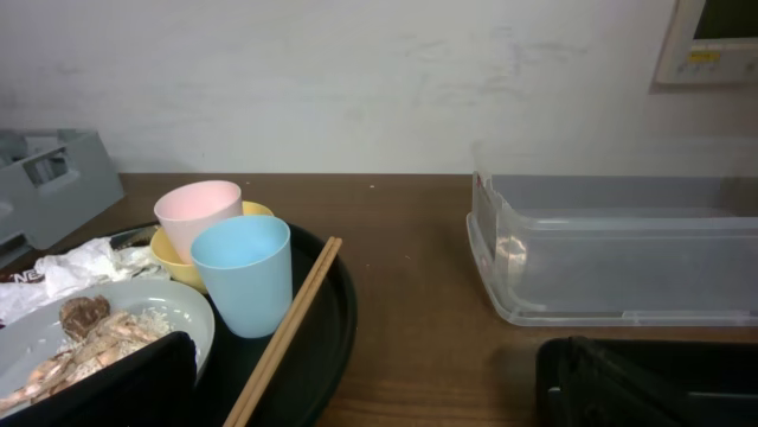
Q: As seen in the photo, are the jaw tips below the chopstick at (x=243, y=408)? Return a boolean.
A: false
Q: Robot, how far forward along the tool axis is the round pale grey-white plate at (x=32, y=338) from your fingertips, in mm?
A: 174
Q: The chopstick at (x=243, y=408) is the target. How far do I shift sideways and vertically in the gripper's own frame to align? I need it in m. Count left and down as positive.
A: [+0.090, +0.156]
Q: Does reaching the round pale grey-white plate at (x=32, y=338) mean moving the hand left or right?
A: left
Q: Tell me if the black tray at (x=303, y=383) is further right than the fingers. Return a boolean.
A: false
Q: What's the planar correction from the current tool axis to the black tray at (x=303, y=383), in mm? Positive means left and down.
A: [+54, +162]
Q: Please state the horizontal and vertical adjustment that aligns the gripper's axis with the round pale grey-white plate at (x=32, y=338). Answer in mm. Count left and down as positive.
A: [+290, +159]
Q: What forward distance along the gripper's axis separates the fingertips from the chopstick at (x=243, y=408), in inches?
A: 4.2
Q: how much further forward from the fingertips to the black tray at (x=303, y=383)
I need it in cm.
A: 13.3
